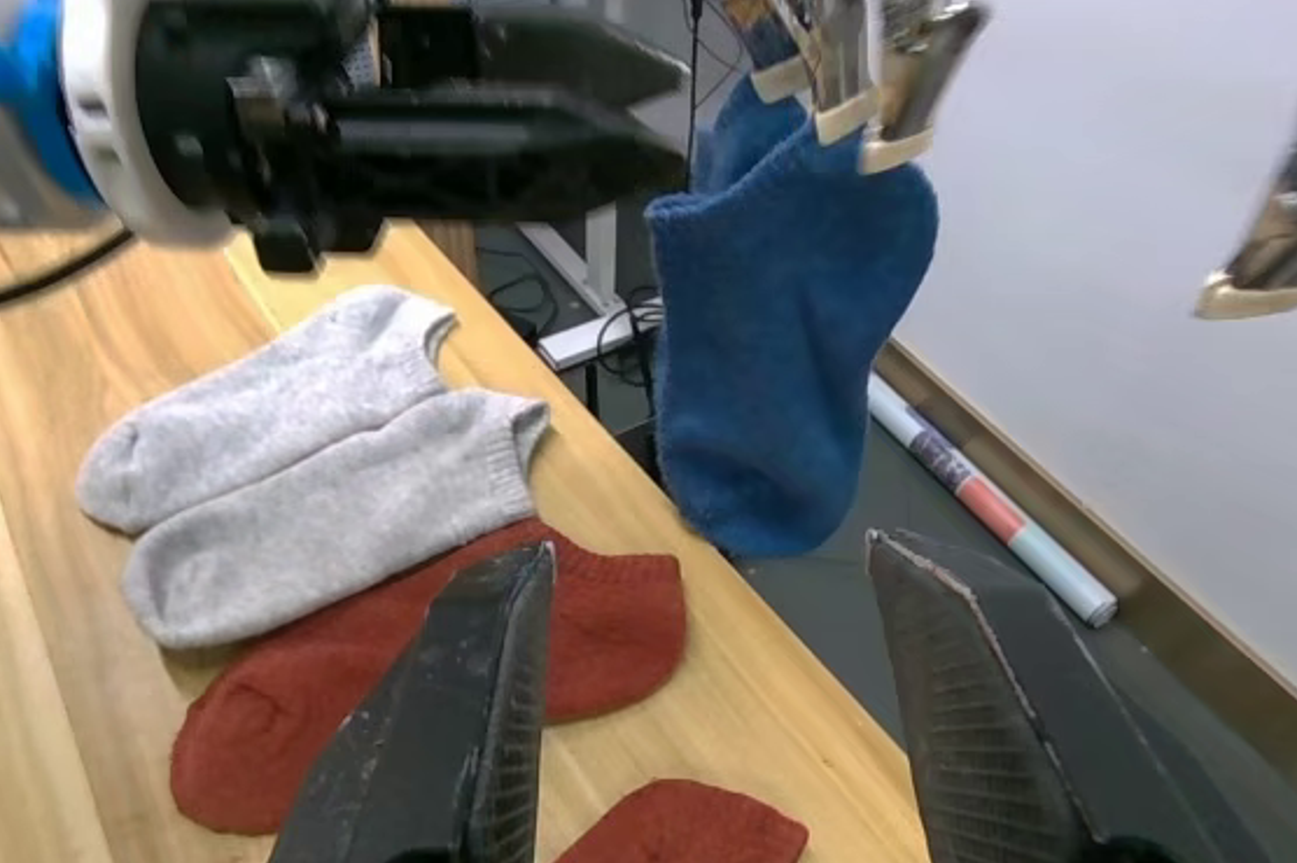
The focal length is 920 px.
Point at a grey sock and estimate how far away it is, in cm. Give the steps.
Position in the image: (337, 376)
Endpoints: (87, 510), (451, 311)
Apparent span = sqrt((451 - 87)^2 + (510 - 311)^2) = 415 px
True span: about 19.2 cm
Depth = focal length * true span / apparent span = 920 * 19.2 / 415 = 42.6 cm
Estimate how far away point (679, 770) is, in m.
0.325
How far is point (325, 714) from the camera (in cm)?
32.8
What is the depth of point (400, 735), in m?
0.066
